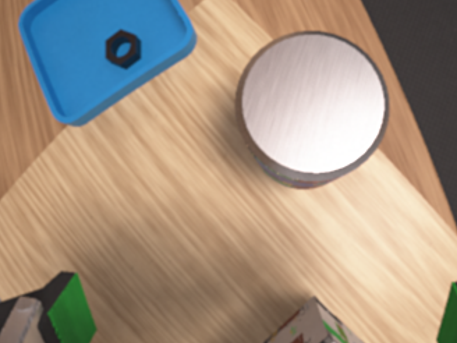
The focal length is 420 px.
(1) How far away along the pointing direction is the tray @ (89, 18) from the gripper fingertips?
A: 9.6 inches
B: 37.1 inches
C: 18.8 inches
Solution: A
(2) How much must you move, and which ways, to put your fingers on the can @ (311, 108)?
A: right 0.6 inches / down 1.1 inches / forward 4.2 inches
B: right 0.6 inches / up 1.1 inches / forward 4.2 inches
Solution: B
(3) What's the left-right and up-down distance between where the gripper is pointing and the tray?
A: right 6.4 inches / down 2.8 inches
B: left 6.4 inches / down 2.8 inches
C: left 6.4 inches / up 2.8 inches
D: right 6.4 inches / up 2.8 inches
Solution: C
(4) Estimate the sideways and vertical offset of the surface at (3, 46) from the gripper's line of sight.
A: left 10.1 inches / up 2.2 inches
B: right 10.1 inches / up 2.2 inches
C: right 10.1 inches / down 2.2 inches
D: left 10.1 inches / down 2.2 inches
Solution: A
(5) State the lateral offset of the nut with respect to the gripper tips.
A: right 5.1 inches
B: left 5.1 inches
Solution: B
